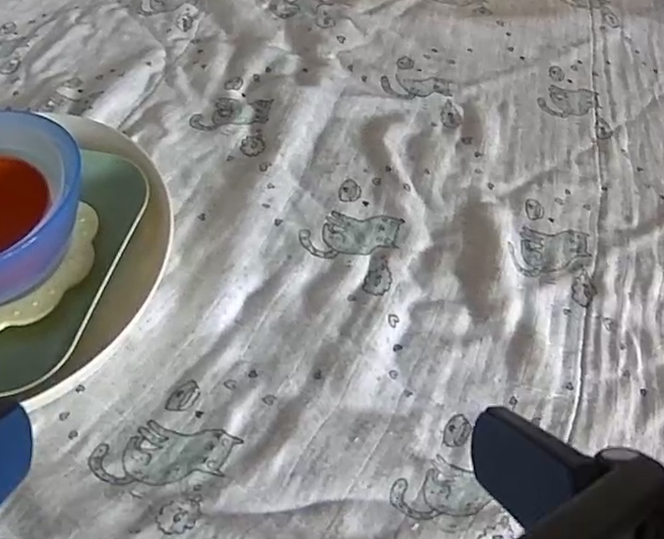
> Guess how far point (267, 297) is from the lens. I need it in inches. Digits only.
11.6
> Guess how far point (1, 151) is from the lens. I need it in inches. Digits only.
11.0
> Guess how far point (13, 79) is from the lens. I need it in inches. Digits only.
15.3
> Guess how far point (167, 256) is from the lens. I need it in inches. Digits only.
10.9
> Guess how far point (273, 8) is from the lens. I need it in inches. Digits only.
17.6
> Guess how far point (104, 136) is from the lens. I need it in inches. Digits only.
12.9
